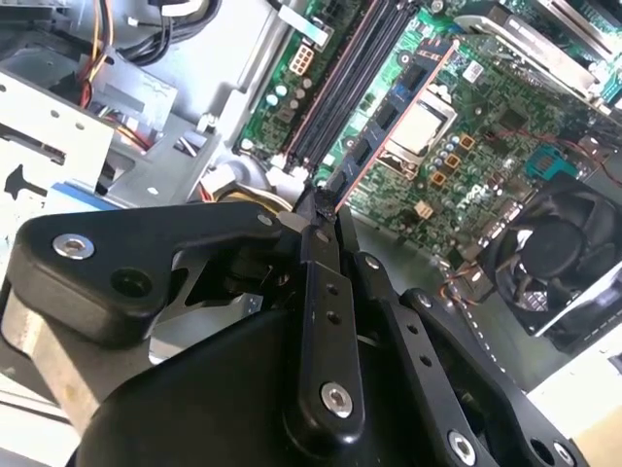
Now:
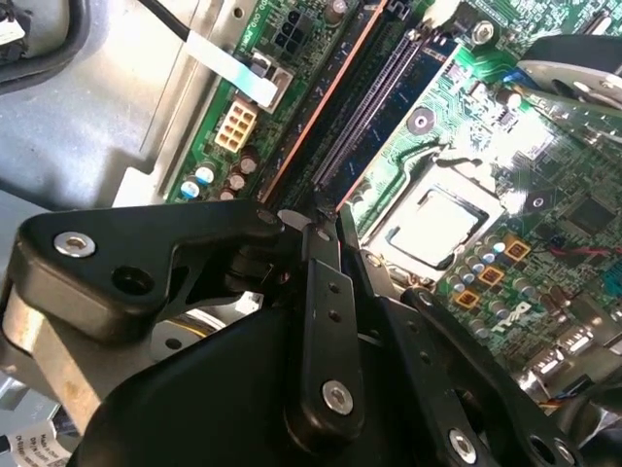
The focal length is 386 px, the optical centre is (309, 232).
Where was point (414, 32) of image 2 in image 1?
[400, 5]
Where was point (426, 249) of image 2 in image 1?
[410, 142]
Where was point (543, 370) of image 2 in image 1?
[493, 236]
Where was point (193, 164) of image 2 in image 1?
[273, 86]
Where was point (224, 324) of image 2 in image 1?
[282, 199]
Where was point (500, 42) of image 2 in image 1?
[447, 11]
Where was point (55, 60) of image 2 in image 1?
[200, 25]
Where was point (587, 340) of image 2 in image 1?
[519, 210]
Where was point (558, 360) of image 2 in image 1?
[502, 227]
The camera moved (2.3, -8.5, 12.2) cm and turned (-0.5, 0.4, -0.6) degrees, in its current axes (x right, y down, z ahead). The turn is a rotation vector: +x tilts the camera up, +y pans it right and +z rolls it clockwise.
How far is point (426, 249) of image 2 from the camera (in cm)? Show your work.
In image 1: (410, 142)
Lens distortion: small
Without the rotation = (410, 142) rotated by (0.5, -0.4, 0.6) degrees = (408, 140)
Shift in y = 140 − 249 = -109 px
Pixels from centre = 140 − 232 = -92 px
Depth = (focal length × move down − pixels from centre × move ahead) / shift = (386 × (-8.5) − (-92) × 12.2) / (-109) = (-3281 − (-1122.4)) / (-109) = -2158.6 / (-109) = 19.8 cm
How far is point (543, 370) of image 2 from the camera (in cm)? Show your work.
In image 1: (493, 236)
Lens distortion: small
Without the rotation = (493, 236) rotated by (0.5, -0.4, 0.6) degrees = (490, 235)
Shift in y = 235 − 370 = -135 px
Pixels from centre = 235 − 232 = 3 px
Depth = (focal length × move down − pixels from centre × move ahead) / shift = (386 × (-8.5) − 3 × 12.2) / (-135) = (-3281 − 36.6) / (-135) = -3317.6 / (-135) = 24.6 cm
